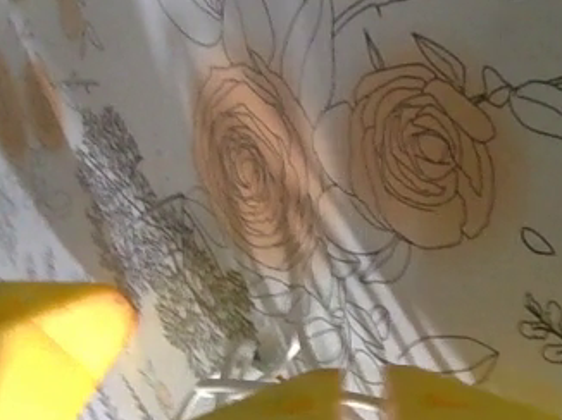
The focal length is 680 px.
Which of the spot at pixel (368, 209) and the spot at pixel (256, 334) is at the front, depth-wise? Tell me briefly.
=> the spot at pixel (368, 209)
Compare the depth of the spot at pixel (106, 352) and the spot at pixel (261, 11). Which is farther? Tell me briefly.
=> That's the spot at pixel (106, 352).
How far from the camera would you say the spot at pixel (347, 326) is? Round it. Tell me briefly.
=> The spot at pixel (347, 326) sits about 11 cm away.
How far into the scene is the spot at pixel (288, 329), counting from the camera? Round it. Tell me briefly.
=> Maybe 13 cm.
If I'm looking through this camera, how far away is the spot at pixel (371, 92)? Round it. Tell me briefly.
=> Looks like 9 cm.
